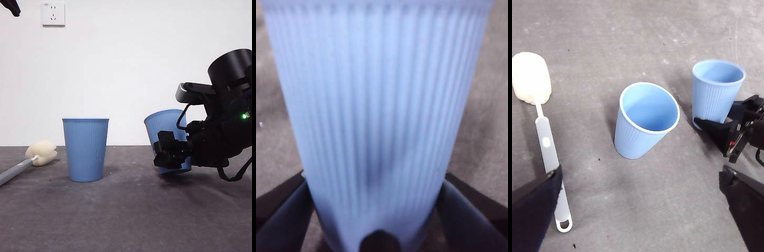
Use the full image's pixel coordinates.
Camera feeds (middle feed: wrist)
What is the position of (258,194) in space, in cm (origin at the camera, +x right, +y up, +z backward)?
(-7.9, -4.4, -15.0)

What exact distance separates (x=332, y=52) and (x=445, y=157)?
5.1cm

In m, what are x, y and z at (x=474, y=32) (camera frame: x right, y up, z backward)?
(0.023, 0.023, -0.059)

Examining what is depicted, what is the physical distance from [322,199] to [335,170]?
2.0cm

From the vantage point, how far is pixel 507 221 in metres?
0.06

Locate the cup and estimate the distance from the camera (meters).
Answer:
(377, 105), 0.058 meters

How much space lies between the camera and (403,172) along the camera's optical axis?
0.07 metres

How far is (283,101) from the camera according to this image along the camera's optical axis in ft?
0.70

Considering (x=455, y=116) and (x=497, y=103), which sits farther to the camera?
(x=497, y=103)

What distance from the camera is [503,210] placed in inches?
2.93

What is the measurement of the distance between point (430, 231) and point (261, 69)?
226 mm

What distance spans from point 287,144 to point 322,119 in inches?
5.11

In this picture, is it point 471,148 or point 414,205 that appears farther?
point 471,148

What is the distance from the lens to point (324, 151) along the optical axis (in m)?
0.07

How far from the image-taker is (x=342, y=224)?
0.09m

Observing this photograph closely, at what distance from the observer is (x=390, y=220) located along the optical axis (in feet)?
0.27

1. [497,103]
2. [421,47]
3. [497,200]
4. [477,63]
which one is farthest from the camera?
[477,63]

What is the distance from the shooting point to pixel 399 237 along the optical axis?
0.09m
